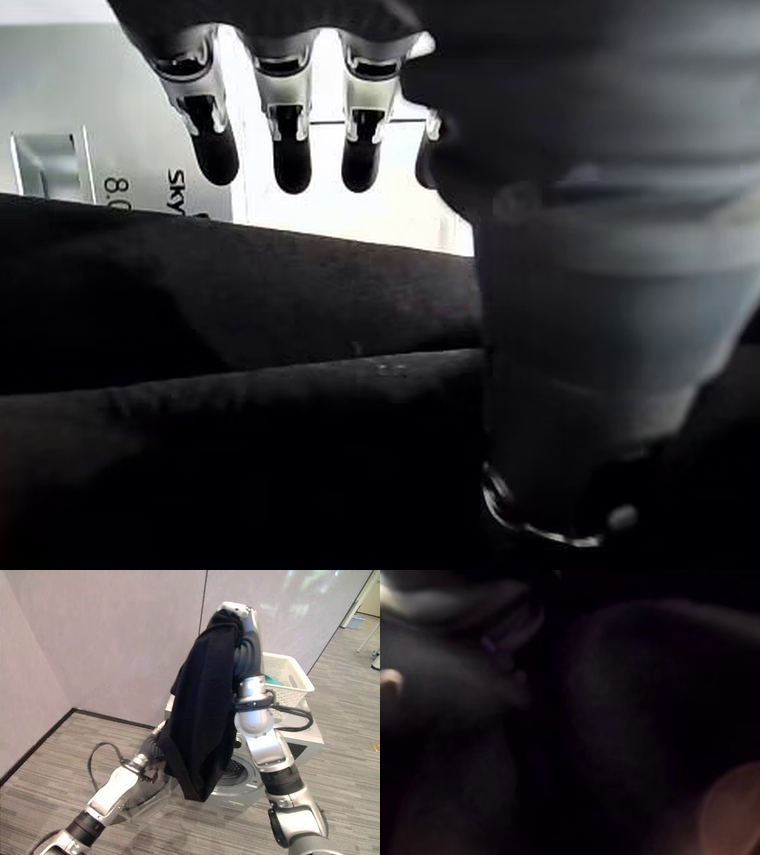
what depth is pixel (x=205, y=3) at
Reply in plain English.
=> Seen from the camera, pixel (x=205, y=3) lies at a depth of 7.4 centimeters.
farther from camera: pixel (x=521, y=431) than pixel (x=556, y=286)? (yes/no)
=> yes
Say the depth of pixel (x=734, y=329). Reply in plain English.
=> The z-distance from the camera to pixel (x=734, y=329) is 6.5 centimeters.
